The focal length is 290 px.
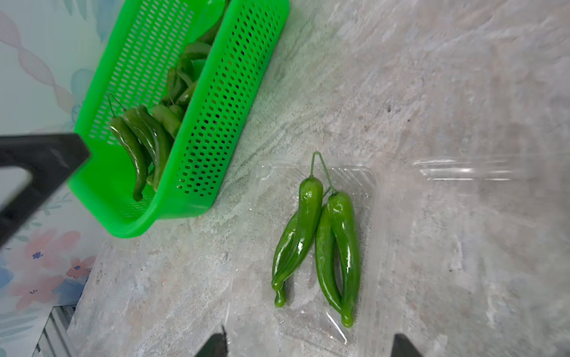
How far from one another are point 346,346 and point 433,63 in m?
0.26

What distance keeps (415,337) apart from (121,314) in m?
0.42

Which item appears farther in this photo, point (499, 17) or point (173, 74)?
point (173, 74)

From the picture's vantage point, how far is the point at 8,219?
127mm

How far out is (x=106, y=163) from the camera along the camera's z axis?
46.2cm

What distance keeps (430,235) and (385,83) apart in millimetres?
148

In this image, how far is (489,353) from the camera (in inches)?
7.33

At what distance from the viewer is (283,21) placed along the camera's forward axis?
38.1 cm

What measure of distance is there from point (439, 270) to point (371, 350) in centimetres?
8.5

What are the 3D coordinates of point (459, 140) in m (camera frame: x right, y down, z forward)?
(0.150, -0.030, 0.232)

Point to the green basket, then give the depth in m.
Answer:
(232, 76), 0.332 m

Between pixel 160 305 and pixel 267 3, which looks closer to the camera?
pixel 267 3

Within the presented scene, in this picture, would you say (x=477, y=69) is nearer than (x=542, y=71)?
No

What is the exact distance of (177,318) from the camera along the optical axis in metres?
0.37

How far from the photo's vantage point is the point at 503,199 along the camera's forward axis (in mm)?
203

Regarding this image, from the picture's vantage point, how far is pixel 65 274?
1.865 ft

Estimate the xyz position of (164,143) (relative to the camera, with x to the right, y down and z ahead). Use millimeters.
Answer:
(-138, -38, 352)

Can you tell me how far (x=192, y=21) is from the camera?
0.50 metres

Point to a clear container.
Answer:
[307, 355]
